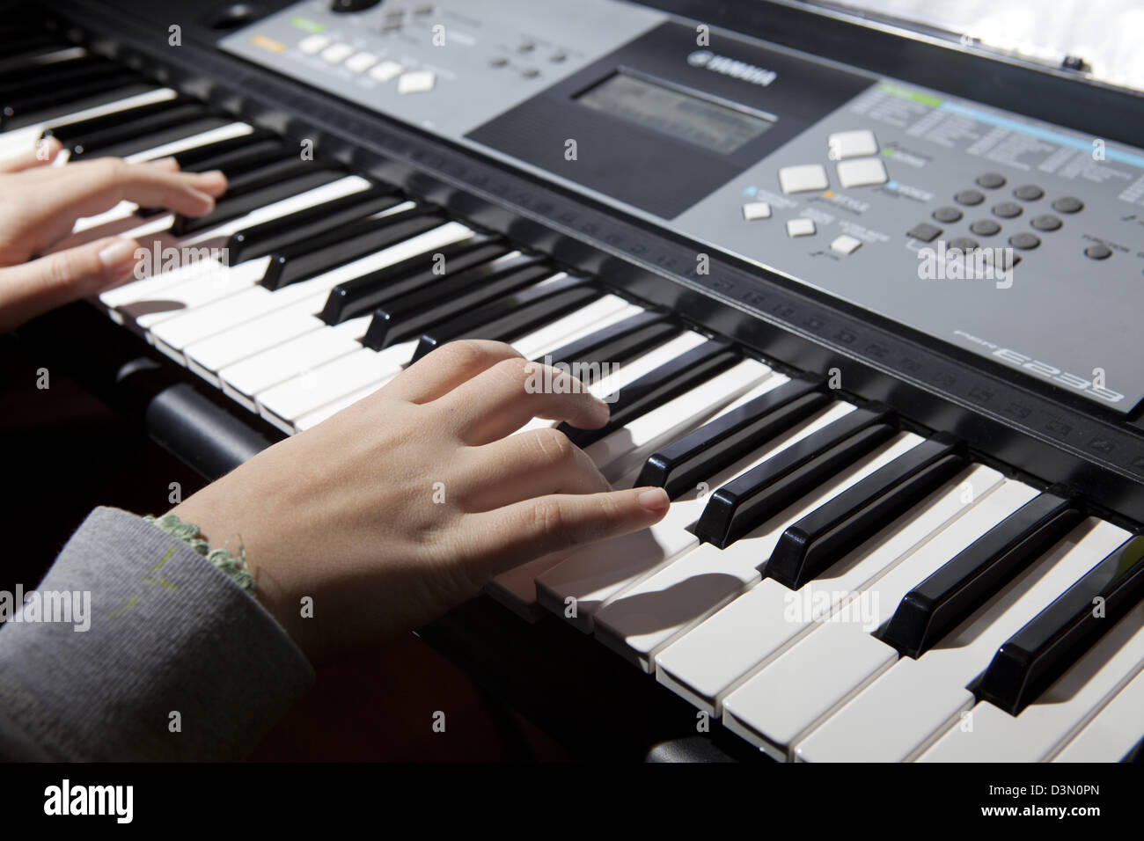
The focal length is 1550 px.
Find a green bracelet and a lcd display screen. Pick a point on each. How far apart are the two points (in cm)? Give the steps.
Green bracelet: pixel (206, 551), depth ~ 45.0 cm
Lcd display screen: pixel (675, 111), depth ~ 63.3 cm
Difference in the image plane ~ 22.1 cm
Depth difference = 63.3 - 45.0 = 18.3 cm
Straight-line distance = sqrt(difference in the image plane**2 + depth difference**2) = sqrt(22.1**2 + 18.3**2) = 28.7 cm
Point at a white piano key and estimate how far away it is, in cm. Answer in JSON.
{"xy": [373, 373], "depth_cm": 55.3}
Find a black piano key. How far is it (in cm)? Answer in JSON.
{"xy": [979, 572], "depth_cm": 44.8}
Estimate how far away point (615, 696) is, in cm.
45.2
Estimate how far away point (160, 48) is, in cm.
77.1
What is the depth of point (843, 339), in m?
0.519
